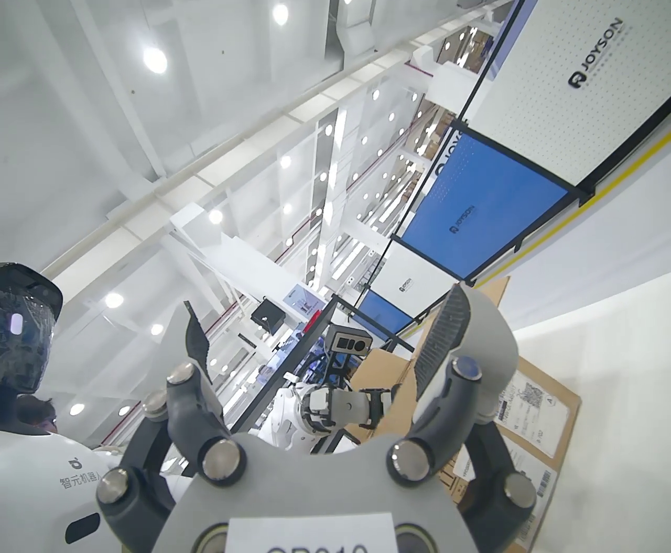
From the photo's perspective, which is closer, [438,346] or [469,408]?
[469,408]

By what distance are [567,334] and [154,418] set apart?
0.596m

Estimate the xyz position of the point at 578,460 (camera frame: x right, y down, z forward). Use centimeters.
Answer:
(31.7, 23.3, 28.7)

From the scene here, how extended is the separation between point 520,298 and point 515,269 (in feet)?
1.531

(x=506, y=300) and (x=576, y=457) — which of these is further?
(x=506, y=300)

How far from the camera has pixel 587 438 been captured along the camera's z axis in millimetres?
294

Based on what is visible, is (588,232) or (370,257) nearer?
(588,232)

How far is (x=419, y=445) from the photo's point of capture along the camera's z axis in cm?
6.0

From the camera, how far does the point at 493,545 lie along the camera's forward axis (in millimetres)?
55

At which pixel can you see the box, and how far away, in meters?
[530,403], 0.333 meters

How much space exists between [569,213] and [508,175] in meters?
0.540

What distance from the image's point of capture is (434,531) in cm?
4.9

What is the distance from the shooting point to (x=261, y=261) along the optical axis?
448.9 cm

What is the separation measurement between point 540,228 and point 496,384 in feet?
9.397

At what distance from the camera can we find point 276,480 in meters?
0.055

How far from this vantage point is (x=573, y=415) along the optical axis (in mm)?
324

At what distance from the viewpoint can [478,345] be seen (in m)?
0.077

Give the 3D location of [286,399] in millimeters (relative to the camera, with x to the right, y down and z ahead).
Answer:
(-71, 215, 433)
